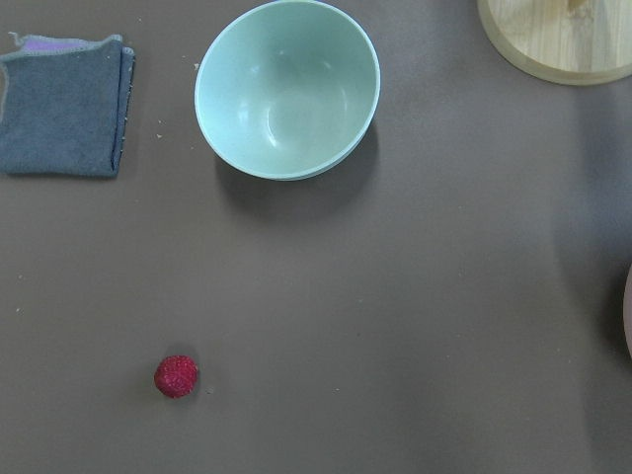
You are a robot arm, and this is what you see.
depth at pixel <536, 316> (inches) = 12.8
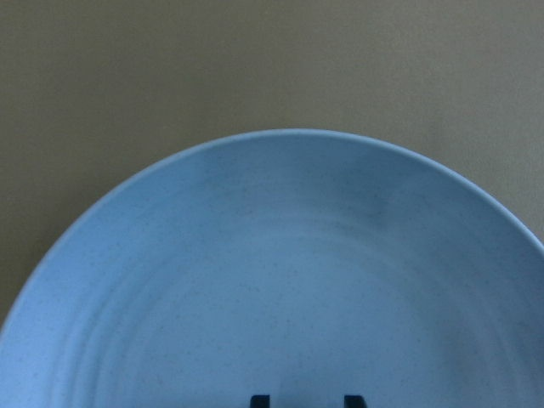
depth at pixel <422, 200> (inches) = 6.2
